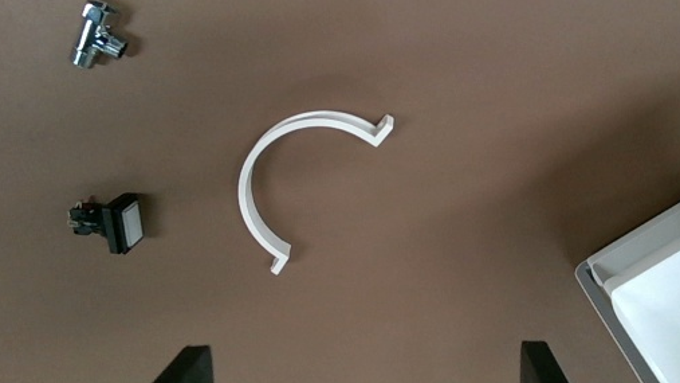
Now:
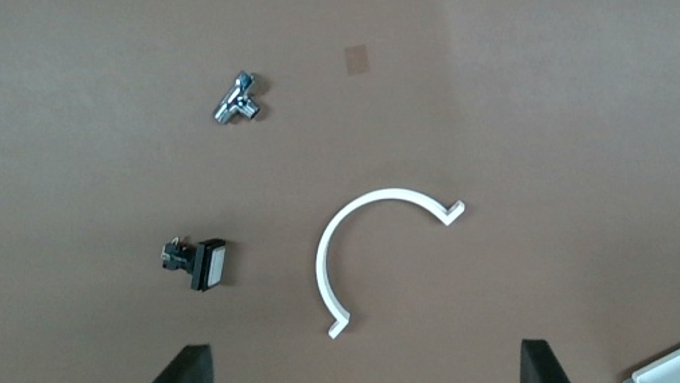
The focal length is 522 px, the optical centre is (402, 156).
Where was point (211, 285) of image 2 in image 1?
[132, 245]
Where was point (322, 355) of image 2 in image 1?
[269, 293]
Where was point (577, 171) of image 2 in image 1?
[519, 61]
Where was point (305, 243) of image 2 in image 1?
[223, 184]
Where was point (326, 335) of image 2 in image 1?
[269, 272]
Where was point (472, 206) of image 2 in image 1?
[403, 117]
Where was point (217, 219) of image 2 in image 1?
[119, 173]
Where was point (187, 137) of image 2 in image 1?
[50, 89]
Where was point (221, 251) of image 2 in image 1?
[134, 208]
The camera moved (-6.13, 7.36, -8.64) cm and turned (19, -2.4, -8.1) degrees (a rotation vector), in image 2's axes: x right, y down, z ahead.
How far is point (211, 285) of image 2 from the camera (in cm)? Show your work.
Same point in image 1: (132, 245)
Lens distortion: small
Corrected for the turn = (132, 245) rotated by (-19, 2.4, 8.1) degrees = (109, 393)
Disparity in y = 393 - 285 = 108 px
Pixels from centre = 393 - 156 = 237 px
Depth = (focal length * move down - pixels from centre * move ahead) / disparity = (522 * 7.36 - 237 * (-8.64)) / 108 = (3841.92 - (-2047.68)) / 108 = 5889.6 / 108 = 54.5 cm
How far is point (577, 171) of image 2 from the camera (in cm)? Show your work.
Same point in image 1: (519, 61)
Lens distortion: small
Corrected for the turn = (519, 61) rotated by (-19, 2.4, 8.1) degrees = (542, 254)
Disparity in y = 254 - 171 = 83 px
Pixels from centre = 254 - 156 = 98 px
Depth = (focal length * move down - pixels from centre * move ahead) / disparity = (522 * 7.36 - 98 * (-8.64)) / 83 = (3841.92 - (-846.72)) / 83 = 4688.64 / 83 = 56.5 cm
